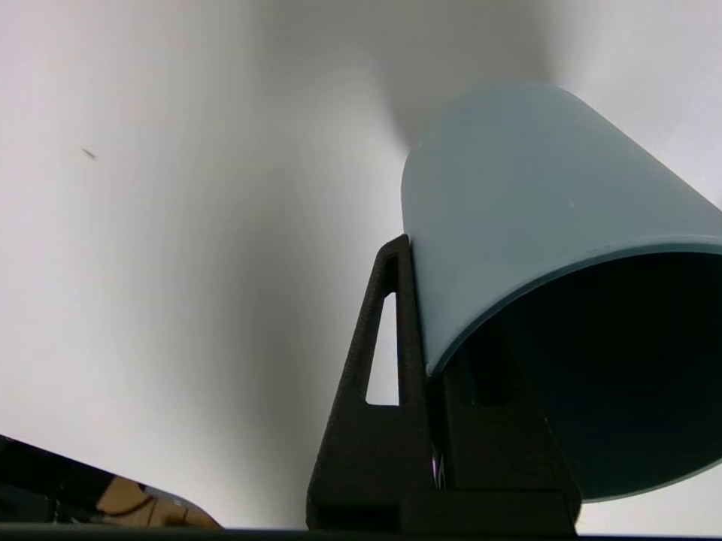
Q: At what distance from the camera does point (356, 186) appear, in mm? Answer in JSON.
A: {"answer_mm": 227}
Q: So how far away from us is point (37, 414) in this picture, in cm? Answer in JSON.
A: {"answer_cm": 28.6}
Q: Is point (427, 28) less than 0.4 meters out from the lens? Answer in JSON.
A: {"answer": true}
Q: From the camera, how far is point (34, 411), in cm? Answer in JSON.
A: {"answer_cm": 28.6}
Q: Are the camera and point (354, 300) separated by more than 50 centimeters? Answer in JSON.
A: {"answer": false}
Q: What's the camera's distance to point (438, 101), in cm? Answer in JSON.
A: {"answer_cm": 21.1}
